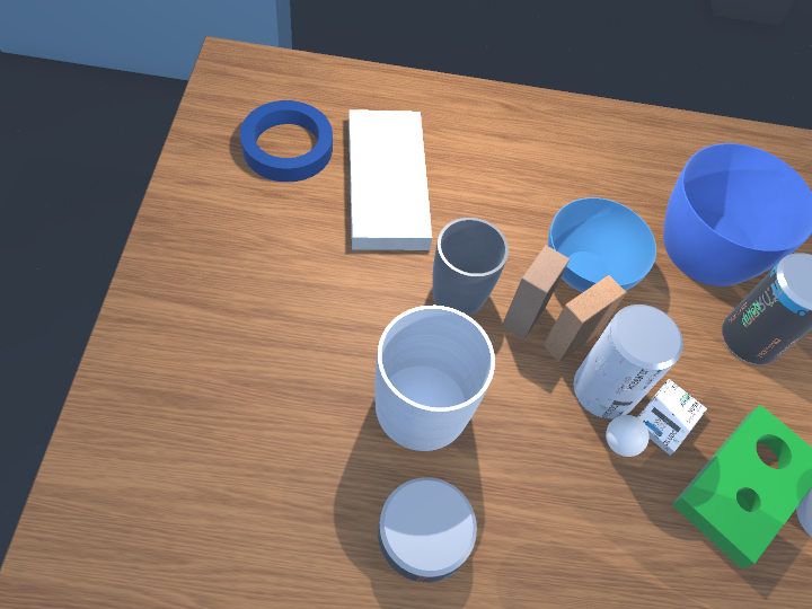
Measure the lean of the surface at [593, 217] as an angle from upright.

approximately 22°

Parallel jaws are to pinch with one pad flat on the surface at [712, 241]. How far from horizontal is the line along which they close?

approximately 2°

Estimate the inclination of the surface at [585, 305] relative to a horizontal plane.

approximately 0°

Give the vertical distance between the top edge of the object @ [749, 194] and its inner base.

approximately 0.094 m

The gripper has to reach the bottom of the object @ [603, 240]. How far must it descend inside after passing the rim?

approximately 0.057 m

